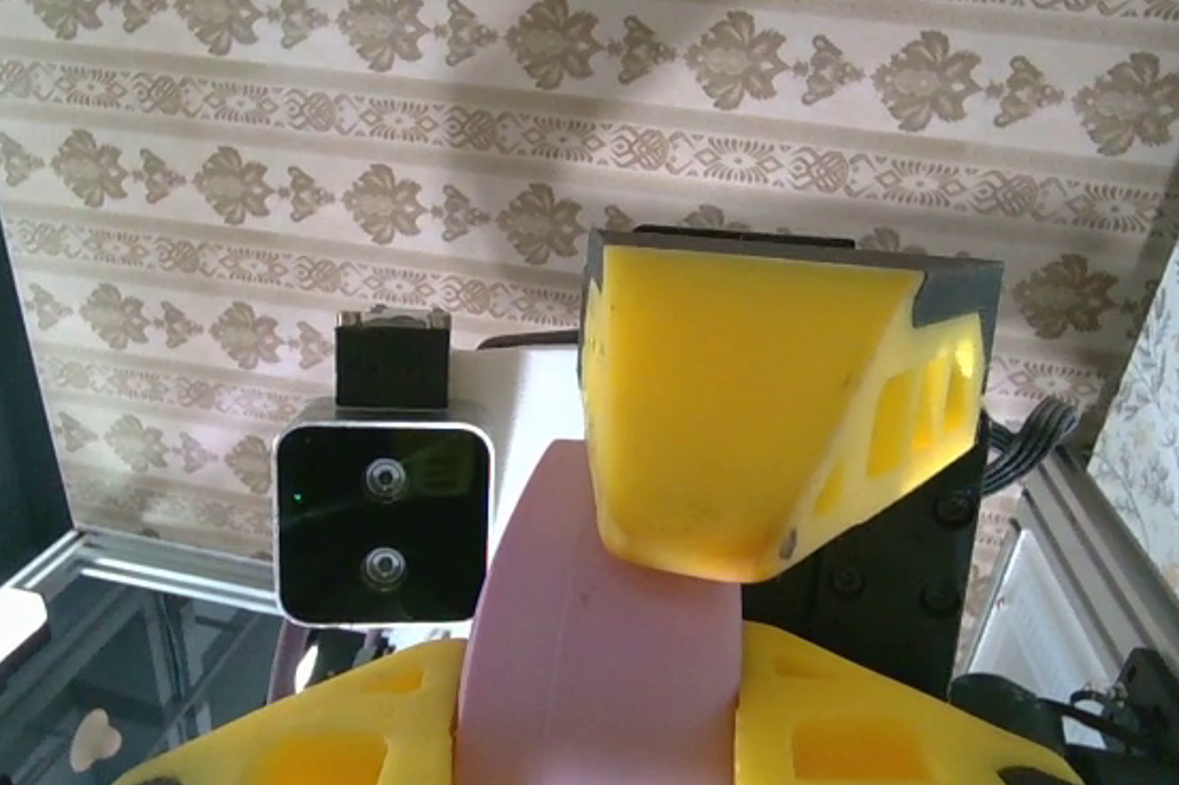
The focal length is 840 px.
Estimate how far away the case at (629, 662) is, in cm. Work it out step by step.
True span ≈ 2.6 cm
Endpoints: (467, 652), (740, 669)
Span in pixels = √((740 - 467)² + (669 - 652)²) = 274 px
Distance from the camera = focal length · true span / span in pixels = 840 · 2.6 / 274 = 8.0 cm
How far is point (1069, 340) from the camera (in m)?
0.639
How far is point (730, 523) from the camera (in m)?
0.079
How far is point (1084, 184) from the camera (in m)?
0.593
